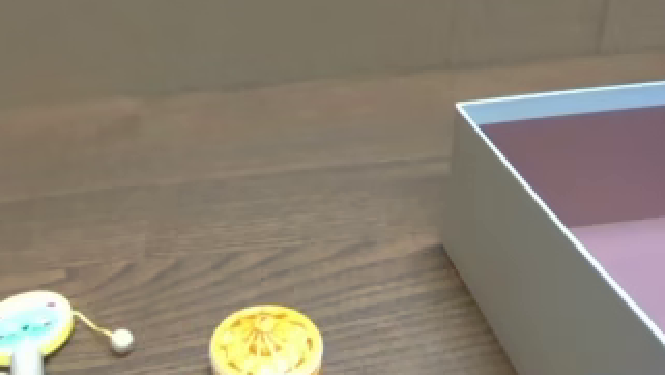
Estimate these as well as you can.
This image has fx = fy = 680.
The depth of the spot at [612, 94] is 37.9 centimetres.
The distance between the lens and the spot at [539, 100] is 37.2 centimetres.
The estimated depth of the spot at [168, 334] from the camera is 34.3 centimetres.
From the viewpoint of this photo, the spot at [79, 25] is 55.6 centimetres away.
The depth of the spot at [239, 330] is 31.4 centimetres.
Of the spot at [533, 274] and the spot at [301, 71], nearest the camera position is the spot at [533, 274].
